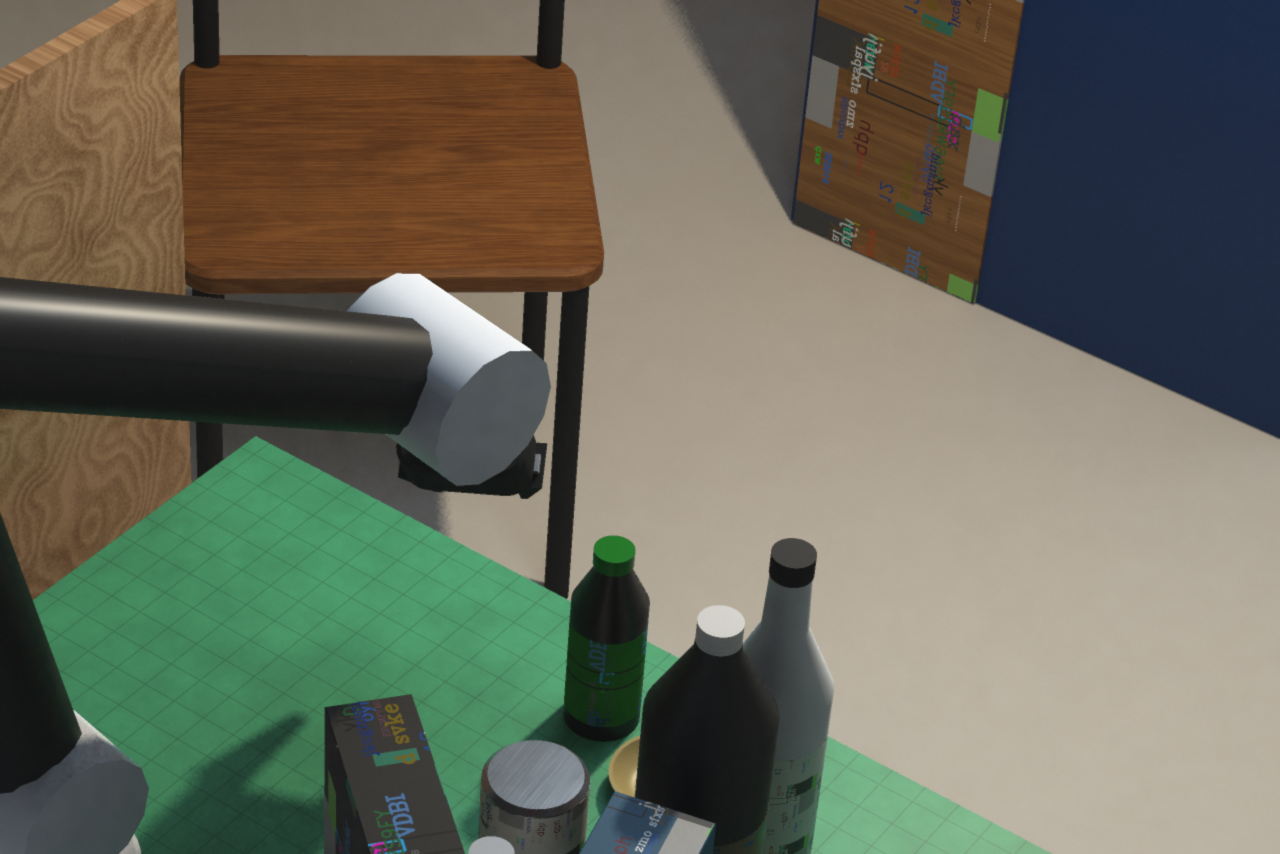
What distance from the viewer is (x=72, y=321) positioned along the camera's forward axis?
1.857 meters

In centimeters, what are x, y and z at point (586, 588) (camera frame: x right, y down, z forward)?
(-3.8, 11.6, 227.4)

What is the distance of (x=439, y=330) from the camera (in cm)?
206.0

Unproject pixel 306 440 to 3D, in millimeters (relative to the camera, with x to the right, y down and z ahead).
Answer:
(-393, 16, 3742)

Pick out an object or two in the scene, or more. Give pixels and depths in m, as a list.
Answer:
- bottle (607, 645): 2.280 m

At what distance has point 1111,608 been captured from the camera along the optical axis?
360.0cm

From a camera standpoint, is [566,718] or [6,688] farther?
[566,718]

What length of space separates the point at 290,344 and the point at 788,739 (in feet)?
1.415

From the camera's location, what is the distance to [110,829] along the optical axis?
2.108m

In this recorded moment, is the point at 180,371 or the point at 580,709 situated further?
the point at 580,709

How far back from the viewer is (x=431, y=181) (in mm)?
3366

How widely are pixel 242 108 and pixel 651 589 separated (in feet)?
2.302

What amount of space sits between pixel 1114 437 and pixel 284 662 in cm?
169.5

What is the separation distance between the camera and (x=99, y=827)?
2099 mm

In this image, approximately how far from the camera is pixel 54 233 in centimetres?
239.4

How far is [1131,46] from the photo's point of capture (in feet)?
12.163

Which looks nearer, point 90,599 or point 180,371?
point 180,371

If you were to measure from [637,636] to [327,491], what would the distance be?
0.370 metres
